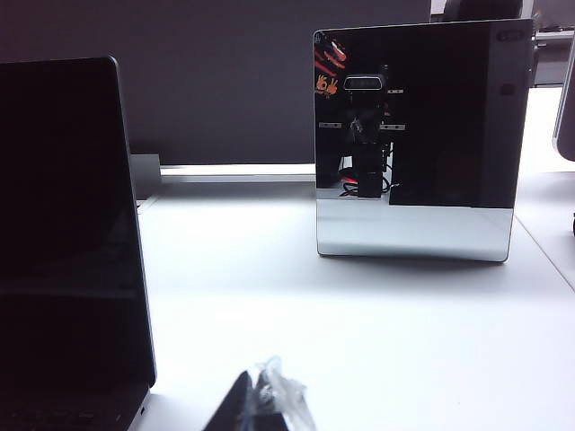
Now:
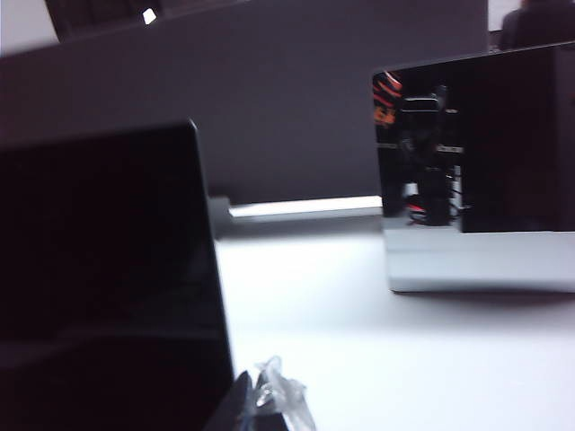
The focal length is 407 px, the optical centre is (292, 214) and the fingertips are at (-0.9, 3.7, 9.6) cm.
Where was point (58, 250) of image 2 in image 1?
out of view
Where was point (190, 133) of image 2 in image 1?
[110, 69]
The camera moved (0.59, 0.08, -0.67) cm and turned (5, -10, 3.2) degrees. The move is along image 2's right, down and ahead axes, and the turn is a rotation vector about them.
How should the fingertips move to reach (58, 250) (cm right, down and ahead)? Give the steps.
In image 1: out of view, so can't triangulate
Depth by eye ≈ 25.5 cm
Right of the camera ≈ -14.5 cm
Down from the camera ≈ 2.3 cm
Offset = (right, down, depth) - fingertips = (-14.5, 2.3, 25.5) - (-0.9, 3.7, 9.6) = (-13.6, -1.4, 15.9) cm
Between the fingers? no
